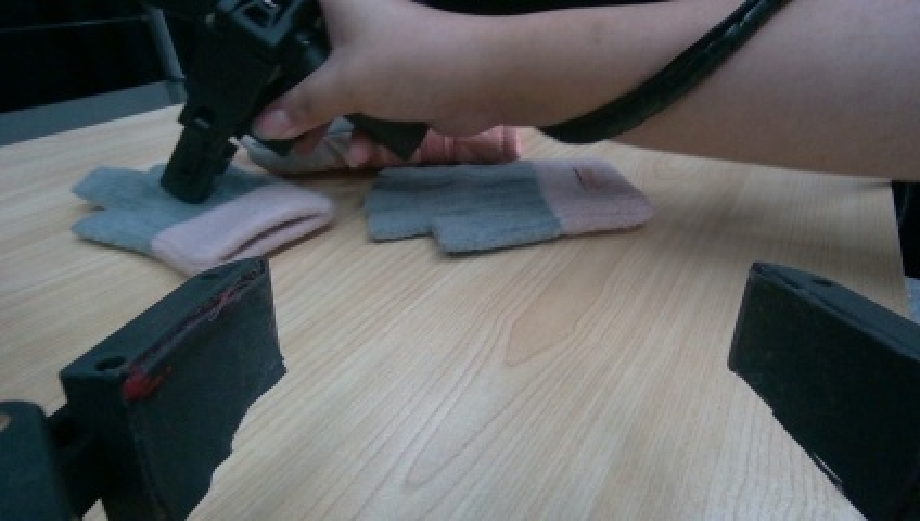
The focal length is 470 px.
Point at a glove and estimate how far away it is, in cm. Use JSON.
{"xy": [259, 211], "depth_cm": 24.8}
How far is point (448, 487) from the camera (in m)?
0.14
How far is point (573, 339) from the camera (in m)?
0.19
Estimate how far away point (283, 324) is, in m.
0.20
